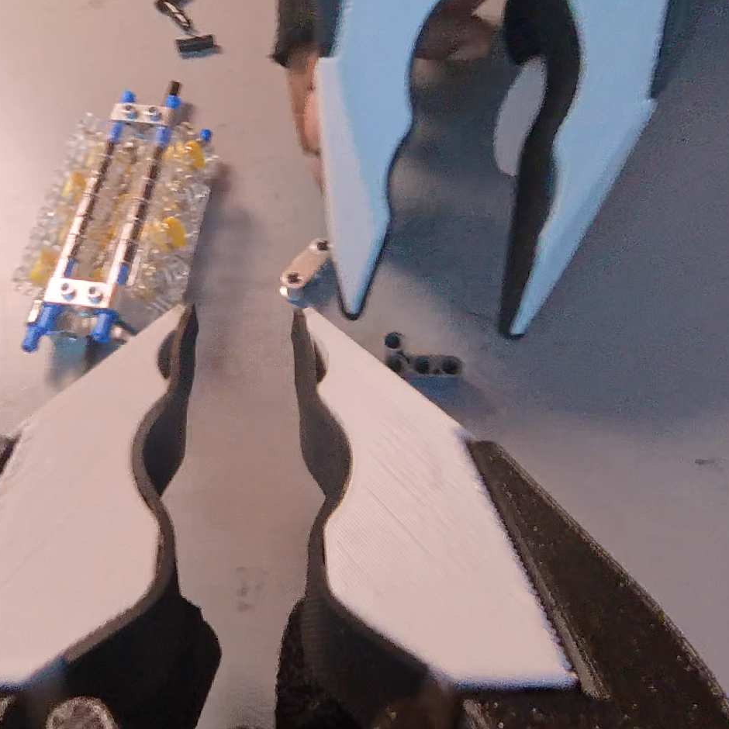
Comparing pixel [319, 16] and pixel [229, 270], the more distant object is pixel [229, 270].
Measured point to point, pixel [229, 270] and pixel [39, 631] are 15.7 centimeters apart.
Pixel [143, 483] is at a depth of 8.3 centimeters.
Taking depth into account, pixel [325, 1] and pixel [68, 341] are 12.0 centimeters apart.
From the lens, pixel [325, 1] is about 15.0 centimeters away.
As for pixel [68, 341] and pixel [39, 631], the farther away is pixel [68, 341].
